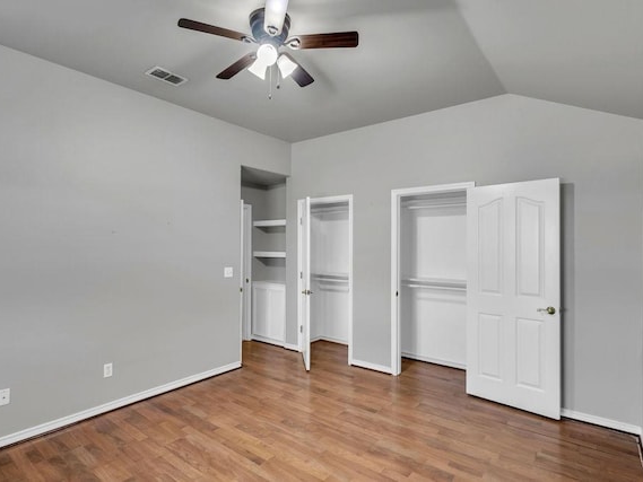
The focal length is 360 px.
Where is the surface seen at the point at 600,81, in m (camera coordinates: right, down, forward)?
(1.91, -1.09, 2.53)

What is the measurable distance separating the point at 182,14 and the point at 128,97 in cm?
146

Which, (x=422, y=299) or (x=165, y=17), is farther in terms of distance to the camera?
(x=422, y=299)

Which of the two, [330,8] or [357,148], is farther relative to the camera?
[357,148]

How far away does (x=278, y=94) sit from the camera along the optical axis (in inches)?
135

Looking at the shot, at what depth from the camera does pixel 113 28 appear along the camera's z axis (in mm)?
2380

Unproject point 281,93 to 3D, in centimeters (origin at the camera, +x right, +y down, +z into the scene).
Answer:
(-38, -140, 340)

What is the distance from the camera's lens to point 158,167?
357cm

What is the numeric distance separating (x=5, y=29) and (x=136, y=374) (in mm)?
2909

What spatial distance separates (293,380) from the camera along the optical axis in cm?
395

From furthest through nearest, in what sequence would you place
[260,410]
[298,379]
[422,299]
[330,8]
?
[422,299], [298,379], [260,410], [330,8]

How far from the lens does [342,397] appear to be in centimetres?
354

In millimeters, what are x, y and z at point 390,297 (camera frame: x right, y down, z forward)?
(797, 658, 4218)

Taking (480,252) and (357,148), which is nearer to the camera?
(480,252)

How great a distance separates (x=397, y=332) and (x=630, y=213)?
237 cm

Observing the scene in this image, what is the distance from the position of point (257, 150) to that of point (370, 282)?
7.20 ft

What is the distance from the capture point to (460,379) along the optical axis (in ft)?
13.2

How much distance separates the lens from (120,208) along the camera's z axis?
3.27 m

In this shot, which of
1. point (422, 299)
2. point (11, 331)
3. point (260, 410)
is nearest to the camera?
point (11, 331)

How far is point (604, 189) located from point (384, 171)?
205cm

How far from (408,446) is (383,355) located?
158 centimetres

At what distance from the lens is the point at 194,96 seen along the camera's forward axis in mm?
3491

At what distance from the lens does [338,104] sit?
368 cm
